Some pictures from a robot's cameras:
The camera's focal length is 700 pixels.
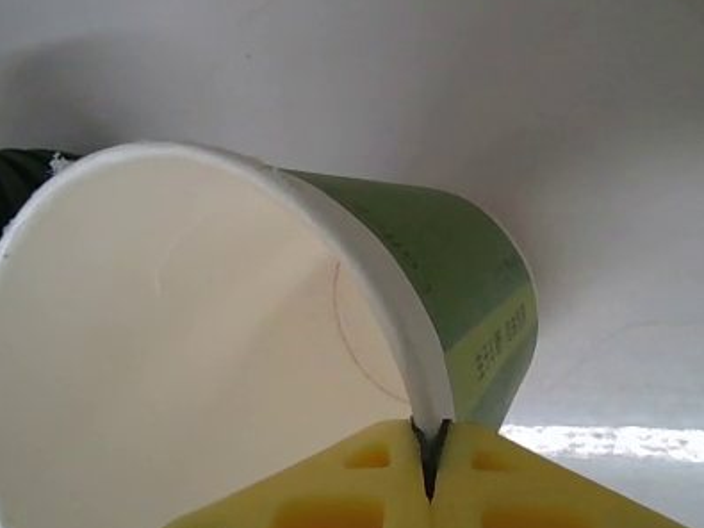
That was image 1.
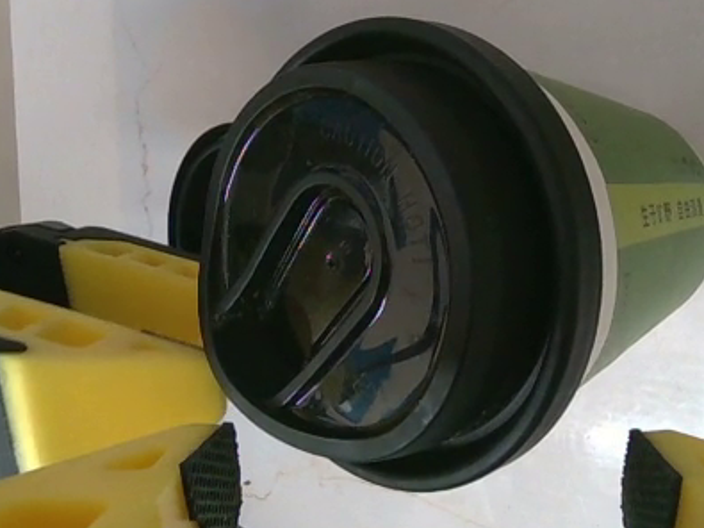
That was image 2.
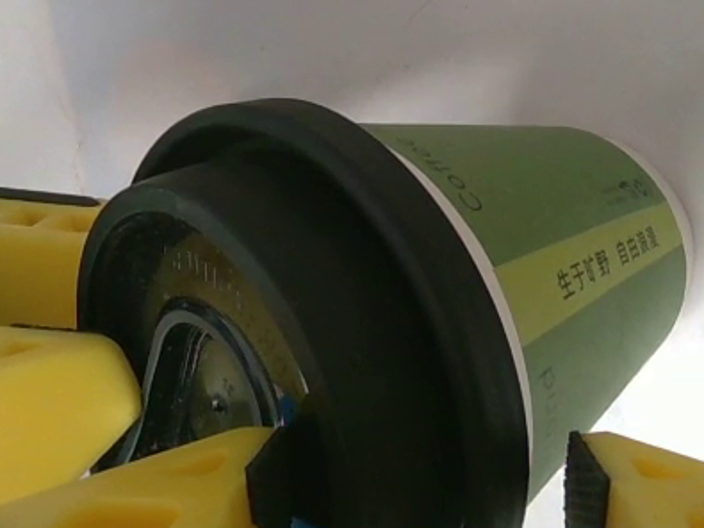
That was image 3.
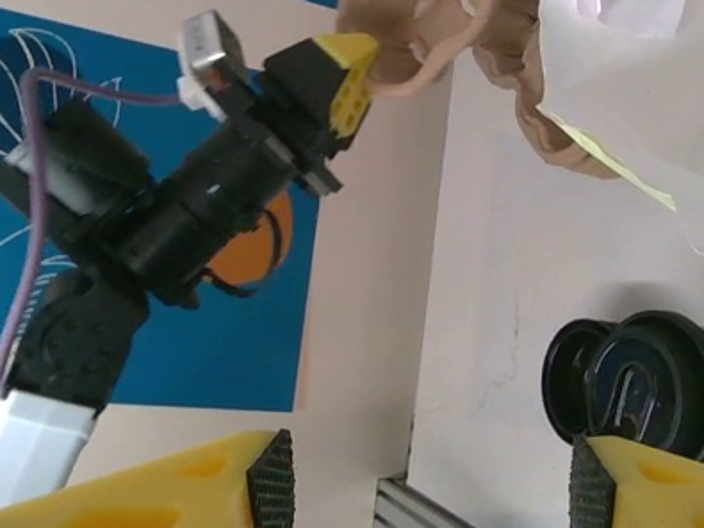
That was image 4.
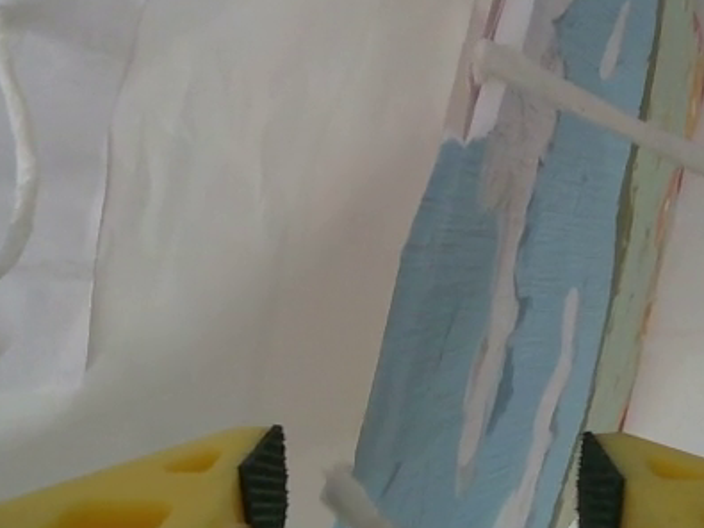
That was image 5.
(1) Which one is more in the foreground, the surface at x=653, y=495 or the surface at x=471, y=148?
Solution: The surface at x=653, y=495.
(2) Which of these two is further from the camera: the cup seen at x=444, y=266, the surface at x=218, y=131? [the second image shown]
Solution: The surface at x=218, y=131.
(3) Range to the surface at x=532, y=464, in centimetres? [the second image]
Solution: 25.1 cm.
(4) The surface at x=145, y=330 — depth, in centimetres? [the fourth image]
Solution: 82.6 cm.
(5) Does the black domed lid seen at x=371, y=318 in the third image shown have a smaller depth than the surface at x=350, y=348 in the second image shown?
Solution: Yes.
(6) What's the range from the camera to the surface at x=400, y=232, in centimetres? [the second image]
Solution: 11.2 cm.
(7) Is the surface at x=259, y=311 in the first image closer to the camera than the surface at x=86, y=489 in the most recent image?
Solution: No.
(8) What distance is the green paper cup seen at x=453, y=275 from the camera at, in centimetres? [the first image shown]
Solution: 12.0 cm.
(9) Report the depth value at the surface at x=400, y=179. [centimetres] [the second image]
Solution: 11.1 cm.
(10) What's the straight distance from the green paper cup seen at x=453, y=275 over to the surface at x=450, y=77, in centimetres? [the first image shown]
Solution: 10.2 cm.
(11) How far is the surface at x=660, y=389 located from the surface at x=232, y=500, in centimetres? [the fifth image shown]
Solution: 30.0 cm.
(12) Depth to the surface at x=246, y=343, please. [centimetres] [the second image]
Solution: 14.2 cm.
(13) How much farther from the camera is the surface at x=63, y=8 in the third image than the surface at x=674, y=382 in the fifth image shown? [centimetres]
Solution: 5.3 cm.
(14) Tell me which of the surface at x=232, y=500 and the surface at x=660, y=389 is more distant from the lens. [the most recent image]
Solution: The surface at x=660, y=389.
